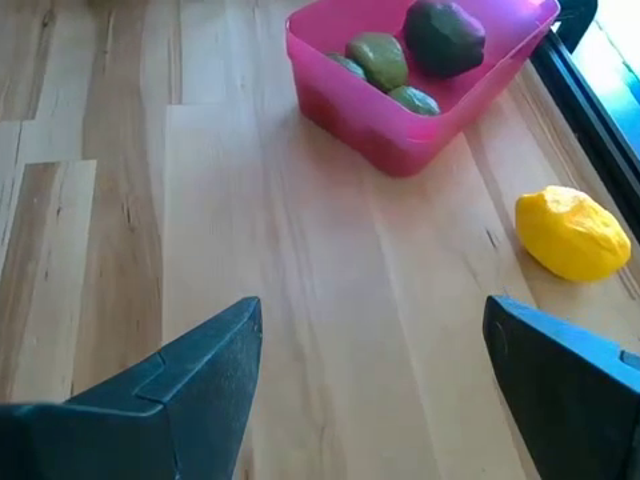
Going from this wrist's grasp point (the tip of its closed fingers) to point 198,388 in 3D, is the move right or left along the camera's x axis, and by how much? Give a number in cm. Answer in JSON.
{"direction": "left", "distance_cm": 3.5}

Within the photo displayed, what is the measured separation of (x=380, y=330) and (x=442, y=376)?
42 millimetres

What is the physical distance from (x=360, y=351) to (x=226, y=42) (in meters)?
0.280

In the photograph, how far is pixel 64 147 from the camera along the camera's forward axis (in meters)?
0.300

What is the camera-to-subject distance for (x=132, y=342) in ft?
0.777

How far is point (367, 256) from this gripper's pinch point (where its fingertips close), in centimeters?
16.6

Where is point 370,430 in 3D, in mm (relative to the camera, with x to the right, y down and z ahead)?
(26, 98, 222)

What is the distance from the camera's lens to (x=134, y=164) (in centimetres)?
29.6

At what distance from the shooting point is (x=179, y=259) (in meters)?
0.264

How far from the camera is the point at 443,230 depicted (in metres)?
0.287

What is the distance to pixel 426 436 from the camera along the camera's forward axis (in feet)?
0.728

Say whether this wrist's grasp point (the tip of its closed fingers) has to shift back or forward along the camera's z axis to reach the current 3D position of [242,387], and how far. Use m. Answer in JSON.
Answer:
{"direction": "back", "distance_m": 0.019}

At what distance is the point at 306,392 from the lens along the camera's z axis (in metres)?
0.229

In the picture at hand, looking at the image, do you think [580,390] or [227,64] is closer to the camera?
[580,390]

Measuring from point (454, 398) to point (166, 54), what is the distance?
1.087ft

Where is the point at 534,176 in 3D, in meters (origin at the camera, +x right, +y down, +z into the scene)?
(0.160, -0.047, 0.317)

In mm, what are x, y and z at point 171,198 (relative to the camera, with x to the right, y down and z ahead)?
(-96, -27, 285)

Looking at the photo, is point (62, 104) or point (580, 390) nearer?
point (580, 390)

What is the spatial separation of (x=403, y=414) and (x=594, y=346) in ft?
0.552

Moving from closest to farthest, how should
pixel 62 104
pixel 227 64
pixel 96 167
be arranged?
pixel 96 167, pixel 62 104, pixel 227 64

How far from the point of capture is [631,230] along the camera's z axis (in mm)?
297

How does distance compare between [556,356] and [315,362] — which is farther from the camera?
[315,362]

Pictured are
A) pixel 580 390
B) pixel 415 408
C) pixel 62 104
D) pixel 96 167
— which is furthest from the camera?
pixel 62 104

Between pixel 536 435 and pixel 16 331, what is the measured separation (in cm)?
25.5

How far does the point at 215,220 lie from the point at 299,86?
11.2cm

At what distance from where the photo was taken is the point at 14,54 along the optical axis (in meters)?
0.341

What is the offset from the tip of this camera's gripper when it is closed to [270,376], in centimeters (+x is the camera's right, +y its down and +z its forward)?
(-4.2, 5.4, 12.4)
